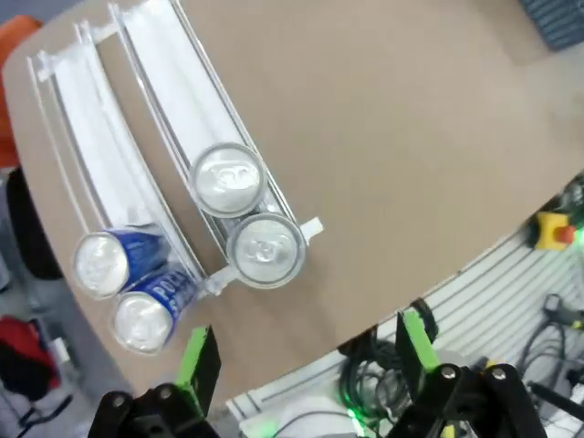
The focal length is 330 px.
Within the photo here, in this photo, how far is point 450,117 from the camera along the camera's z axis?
39.9cm

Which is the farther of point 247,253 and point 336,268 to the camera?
point 336,268

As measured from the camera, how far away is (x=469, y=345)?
58.7cm

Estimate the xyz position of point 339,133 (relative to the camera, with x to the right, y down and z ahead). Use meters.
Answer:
(0.049, -0.122, 0.380)

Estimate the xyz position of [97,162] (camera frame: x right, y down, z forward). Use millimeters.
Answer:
(-241, -87, 337)

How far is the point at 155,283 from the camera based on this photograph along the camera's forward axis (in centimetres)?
25.5

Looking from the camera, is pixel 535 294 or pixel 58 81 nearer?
pixel 58 81

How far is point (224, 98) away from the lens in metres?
0.36

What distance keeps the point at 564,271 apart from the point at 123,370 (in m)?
0.91

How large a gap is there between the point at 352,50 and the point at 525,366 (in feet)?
2.48

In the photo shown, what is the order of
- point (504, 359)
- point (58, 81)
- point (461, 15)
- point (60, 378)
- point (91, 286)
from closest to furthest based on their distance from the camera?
point (91, 286)
point (58, 81)
point (461, 15)
point (504, 359)
point (60, 378)

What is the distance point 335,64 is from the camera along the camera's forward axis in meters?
0.37

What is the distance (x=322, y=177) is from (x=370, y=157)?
66 mm

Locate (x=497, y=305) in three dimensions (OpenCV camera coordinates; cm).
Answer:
(41.4, 14.5, 59.1)

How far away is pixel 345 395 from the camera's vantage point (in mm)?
527

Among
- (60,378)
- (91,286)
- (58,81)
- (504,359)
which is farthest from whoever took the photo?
(60,378)

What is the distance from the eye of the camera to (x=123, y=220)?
34.6 cm

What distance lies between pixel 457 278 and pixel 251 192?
49.3 centimetres

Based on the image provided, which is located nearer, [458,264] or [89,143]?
[89,143]

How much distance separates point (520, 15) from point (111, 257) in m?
0.72

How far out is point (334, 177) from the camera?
38.2cm

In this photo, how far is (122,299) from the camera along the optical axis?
0.733 feet

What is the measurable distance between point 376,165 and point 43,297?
60.65 inches
